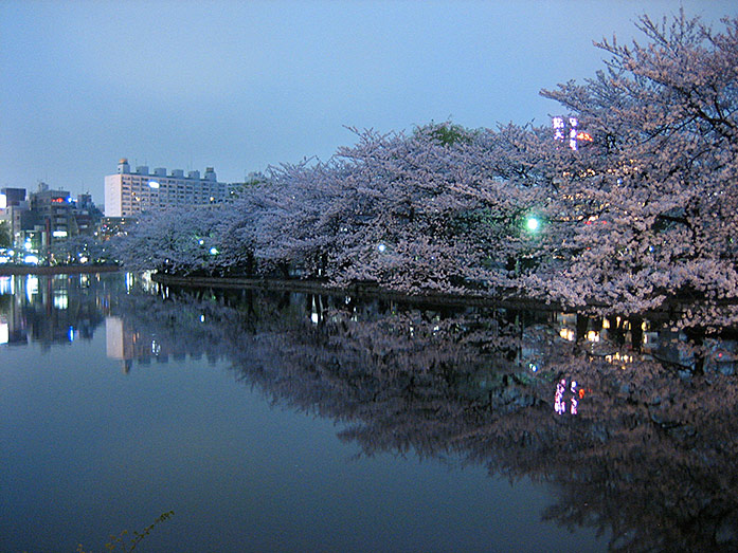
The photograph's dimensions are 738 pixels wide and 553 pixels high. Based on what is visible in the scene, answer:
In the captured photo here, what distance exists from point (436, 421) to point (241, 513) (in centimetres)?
318

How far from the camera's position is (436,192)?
81.0 feet

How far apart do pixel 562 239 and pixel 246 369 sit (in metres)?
10.3

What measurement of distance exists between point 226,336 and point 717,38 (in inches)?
480

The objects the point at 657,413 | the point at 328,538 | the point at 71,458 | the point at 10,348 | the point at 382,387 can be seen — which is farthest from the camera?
the point at 10,348

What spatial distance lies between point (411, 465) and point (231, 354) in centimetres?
747

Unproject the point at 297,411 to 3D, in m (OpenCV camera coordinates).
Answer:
(-0.96, 1.81, 8.55)

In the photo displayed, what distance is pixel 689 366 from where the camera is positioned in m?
11.2

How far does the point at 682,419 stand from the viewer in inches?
308

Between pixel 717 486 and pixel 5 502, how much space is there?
6224mm

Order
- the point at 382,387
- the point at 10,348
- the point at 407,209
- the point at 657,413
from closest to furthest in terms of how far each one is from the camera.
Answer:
the point at 657,413 < the point at 382,387 < the point at 10,348 < the point at 407,209

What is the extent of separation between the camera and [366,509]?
17.6 feet

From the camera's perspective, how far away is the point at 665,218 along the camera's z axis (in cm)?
1227

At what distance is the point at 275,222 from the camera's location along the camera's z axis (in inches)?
1324

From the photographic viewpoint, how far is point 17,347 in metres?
14.7

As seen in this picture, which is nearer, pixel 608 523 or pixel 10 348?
pixel 608 523

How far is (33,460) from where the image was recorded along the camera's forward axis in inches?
260

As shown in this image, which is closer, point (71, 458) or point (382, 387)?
point (71, 458)

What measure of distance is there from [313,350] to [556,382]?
213 inches

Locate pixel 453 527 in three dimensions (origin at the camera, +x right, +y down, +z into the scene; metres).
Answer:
(0.66, 1.96, 5.02)

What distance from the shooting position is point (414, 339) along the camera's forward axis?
48.7ft

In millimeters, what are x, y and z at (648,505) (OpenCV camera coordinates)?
(2318, 1905, 5316)

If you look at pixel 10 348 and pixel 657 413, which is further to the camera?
pixel 10 348
